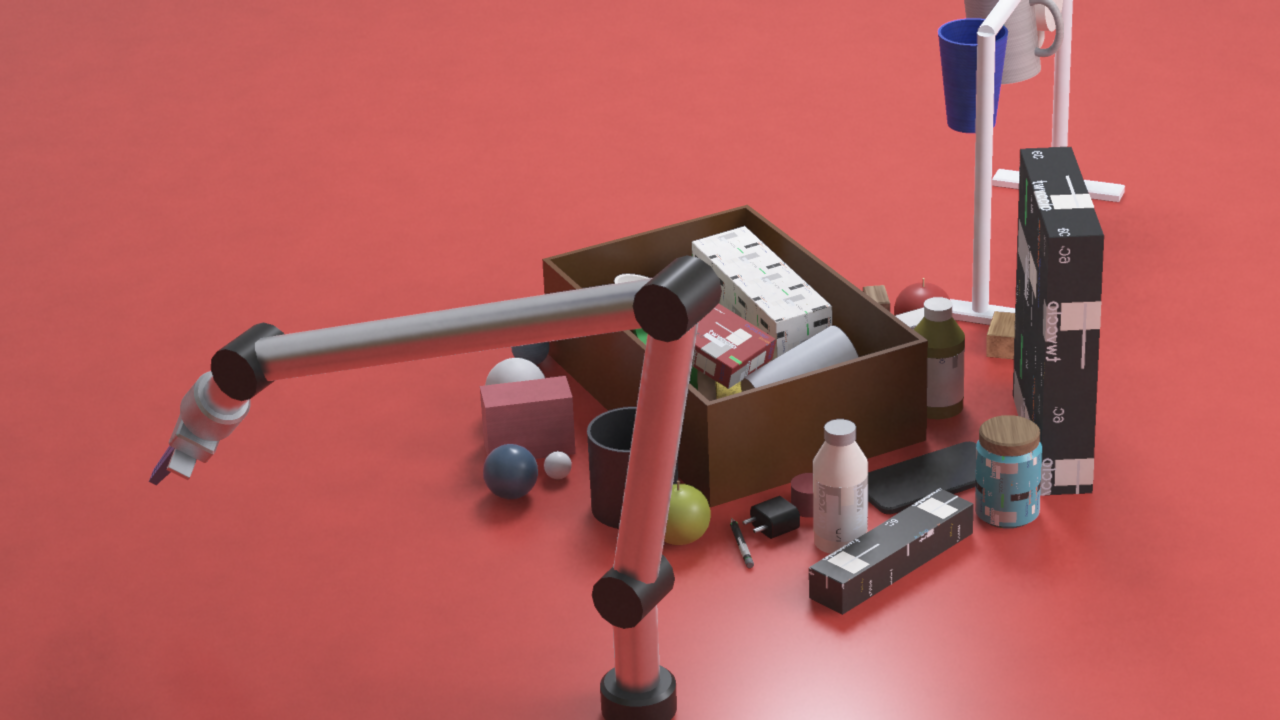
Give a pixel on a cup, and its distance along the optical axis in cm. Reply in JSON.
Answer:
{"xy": [965, 71], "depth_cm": 309.9}

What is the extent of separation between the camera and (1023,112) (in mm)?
3721

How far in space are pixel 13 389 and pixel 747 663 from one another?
98.4 centimetres

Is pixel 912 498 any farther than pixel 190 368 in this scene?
No

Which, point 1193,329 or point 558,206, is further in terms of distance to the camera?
point 558,206

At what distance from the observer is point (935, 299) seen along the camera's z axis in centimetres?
300.7

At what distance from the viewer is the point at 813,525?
9.377 ft

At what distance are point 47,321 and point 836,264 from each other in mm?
926

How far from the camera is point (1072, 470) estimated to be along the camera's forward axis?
287.6 centimetres

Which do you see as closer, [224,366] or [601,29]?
[224,366]

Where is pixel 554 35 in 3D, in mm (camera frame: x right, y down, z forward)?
(-121, -458, 4013)

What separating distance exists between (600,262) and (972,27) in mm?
488

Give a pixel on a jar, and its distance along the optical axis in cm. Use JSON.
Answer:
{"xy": [1008, 472], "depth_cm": 280.1}

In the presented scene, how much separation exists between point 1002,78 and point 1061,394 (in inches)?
21.22

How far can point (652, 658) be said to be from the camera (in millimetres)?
2547

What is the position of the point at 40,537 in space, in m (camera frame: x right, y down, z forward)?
(-0.611, 0.181, 2.894)

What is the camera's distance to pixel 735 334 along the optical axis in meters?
2.978

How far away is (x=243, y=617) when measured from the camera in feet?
9.029

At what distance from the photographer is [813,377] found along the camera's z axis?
288.7 centimetres
